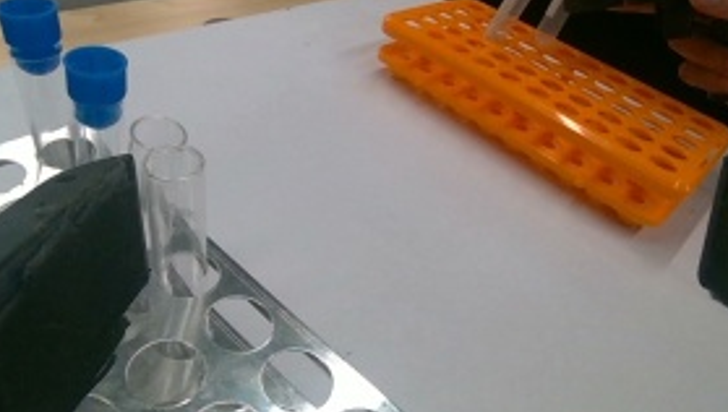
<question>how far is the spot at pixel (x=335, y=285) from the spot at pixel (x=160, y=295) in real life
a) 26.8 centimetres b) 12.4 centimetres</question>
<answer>b)</answer>
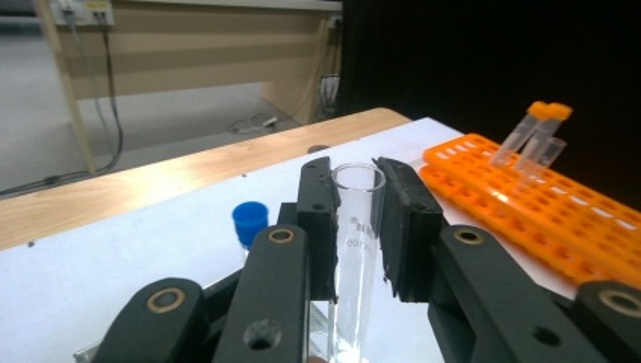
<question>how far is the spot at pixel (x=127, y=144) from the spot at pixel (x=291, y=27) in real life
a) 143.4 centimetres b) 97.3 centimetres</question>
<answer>b)</answer>
